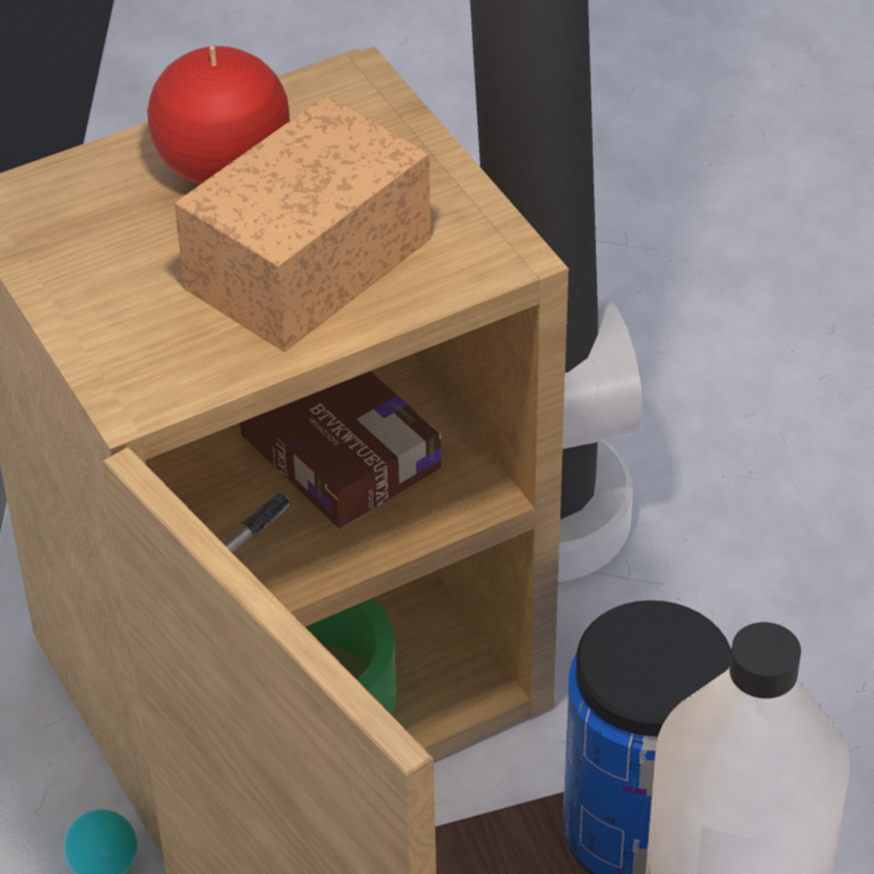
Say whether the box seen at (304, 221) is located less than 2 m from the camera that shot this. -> Yep
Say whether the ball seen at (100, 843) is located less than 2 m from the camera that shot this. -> Yep
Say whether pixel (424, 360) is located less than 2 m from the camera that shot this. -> Yep
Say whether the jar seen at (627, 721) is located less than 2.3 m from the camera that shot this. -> Yep
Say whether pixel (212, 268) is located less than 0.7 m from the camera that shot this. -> Nope
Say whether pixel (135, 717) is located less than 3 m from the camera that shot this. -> Yep
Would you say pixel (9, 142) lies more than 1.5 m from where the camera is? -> Yep
